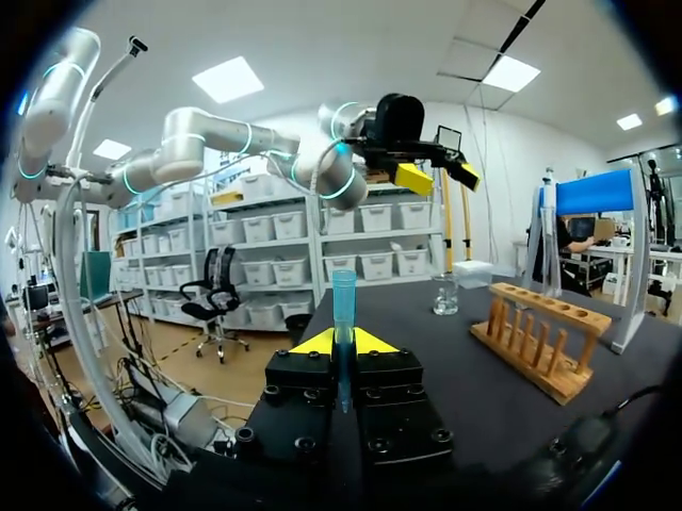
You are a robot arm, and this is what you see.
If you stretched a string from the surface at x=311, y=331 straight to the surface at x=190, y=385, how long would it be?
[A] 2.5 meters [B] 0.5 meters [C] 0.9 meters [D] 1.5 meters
D
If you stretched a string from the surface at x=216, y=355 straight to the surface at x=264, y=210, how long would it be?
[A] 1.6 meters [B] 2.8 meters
A
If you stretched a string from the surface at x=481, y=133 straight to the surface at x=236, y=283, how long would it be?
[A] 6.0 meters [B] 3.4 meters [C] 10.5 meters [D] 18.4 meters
B
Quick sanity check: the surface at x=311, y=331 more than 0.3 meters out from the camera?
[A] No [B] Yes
B
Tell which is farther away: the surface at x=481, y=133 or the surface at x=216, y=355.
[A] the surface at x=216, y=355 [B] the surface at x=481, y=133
B
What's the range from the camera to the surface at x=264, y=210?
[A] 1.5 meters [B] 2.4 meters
B
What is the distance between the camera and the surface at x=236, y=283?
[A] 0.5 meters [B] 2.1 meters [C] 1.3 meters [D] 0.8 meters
B
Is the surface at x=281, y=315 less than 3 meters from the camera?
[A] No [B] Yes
B
